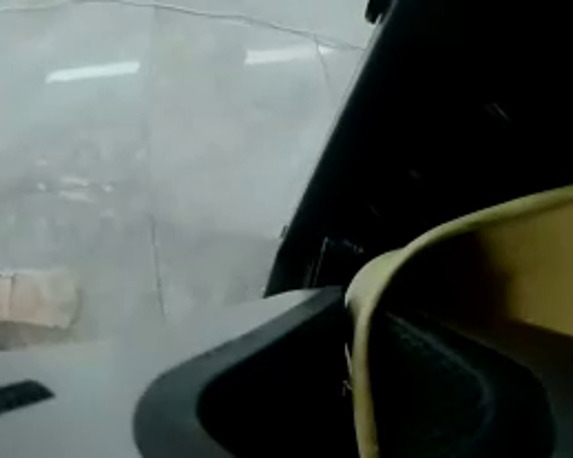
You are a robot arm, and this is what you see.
How far into the scene is point <204, 125>, counting from the camera?
A. 356 mm
B. 687 mm
=> B.
what's the real distance point <200, 27> to point <204, 125>
A. 185 mm
B. 281 mm
=> B.
Please report the distance between the lens and point <324, 87>.
A. 80 mm
B. 351 mm
C. 168 mm
D. 733 mm
=> D.
Estimate the distance between the camera and point <63, 45>.
A. 686 mm
B. 1711 mm
C. 1083 mm
=> A.
what is distance of point <200, 27> to the camera
A. 736 mm
B. 485 mm
=> A.
What's the as-the-crow-flies distance from point <94, 182> to point <162, 96>?
A. 230 mm
B. 1103 mm
C. 503 mm
=> A.
